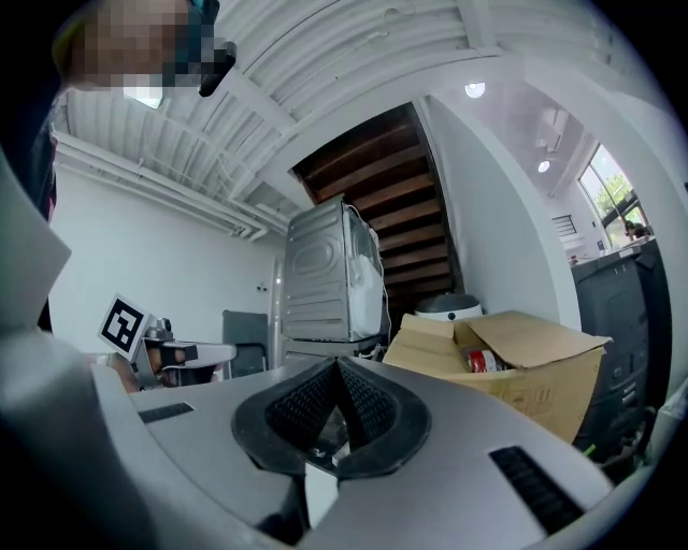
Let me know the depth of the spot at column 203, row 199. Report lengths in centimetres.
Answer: Approximately 133.3 cm
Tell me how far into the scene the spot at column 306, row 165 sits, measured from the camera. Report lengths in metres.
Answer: Approximately 1.512 m
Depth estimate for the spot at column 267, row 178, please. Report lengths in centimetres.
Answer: Approximately 141.6 cm
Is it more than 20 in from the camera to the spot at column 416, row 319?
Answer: Yes
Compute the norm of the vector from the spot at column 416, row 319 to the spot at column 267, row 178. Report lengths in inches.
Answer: Approximately 70.0 in
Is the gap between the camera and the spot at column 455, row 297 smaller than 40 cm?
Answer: No
